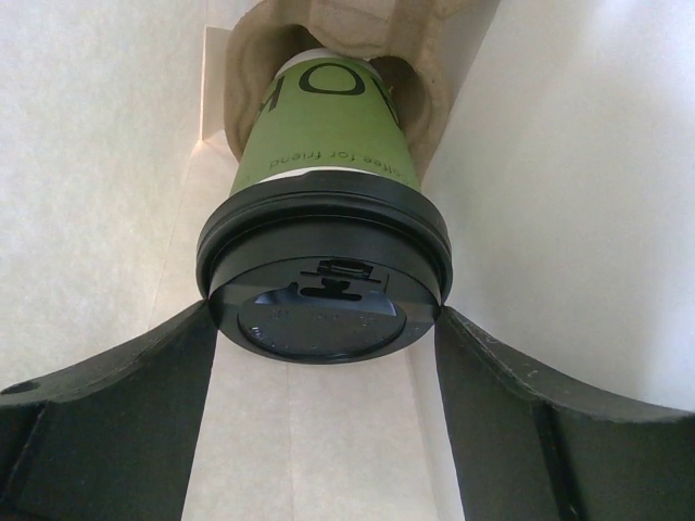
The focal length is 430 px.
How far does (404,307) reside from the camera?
0.131 m

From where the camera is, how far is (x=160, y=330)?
0.369ft

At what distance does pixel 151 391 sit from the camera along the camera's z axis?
9.3 cm

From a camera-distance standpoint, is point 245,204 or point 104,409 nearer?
point 104,409

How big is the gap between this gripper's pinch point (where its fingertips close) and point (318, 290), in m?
0.028

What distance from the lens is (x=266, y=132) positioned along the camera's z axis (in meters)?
0.155

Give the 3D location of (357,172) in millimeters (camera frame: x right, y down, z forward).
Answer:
(3, -26, 122)

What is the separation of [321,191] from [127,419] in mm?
70

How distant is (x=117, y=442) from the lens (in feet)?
0.260

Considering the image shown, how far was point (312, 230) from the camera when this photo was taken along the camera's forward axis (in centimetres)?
11.4

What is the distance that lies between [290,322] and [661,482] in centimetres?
10.2

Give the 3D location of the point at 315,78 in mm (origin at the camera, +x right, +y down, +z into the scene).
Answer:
(-13, -76, 173)

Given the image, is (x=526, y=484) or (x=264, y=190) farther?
(x=264, y=190)

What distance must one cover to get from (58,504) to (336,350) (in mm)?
97

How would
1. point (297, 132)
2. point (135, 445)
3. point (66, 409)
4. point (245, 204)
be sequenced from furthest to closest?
point (297, 132) → point (245, 204) → point (135, 445) → point (66, 409)

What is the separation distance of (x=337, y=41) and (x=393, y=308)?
0.413 ft

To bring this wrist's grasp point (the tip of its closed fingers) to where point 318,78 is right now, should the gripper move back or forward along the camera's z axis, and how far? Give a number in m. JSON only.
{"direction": "forward", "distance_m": 0.024}

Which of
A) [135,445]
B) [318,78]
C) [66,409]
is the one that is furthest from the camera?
[318,78]

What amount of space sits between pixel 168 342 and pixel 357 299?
5.3 centimetres

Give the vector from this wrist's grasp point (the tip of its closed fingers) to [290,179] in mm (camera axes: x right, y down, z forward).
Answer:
(-10, -41, -29)

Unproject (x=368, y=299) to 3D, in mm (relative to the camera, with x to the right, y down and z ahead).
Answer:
(7, 11, 127)

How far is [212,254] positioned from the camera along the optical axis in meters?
0.127

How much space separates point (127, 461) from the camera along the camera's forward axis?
3.28 inches

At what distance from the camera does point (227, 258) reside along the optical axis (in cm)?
12.2

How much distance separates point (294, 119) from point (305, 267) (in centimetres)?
6.5

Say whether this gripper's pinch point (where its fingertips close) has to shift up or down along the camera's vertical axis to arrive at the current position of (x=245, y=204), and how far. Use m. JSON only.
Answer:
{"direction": "up", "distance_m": 0.034}
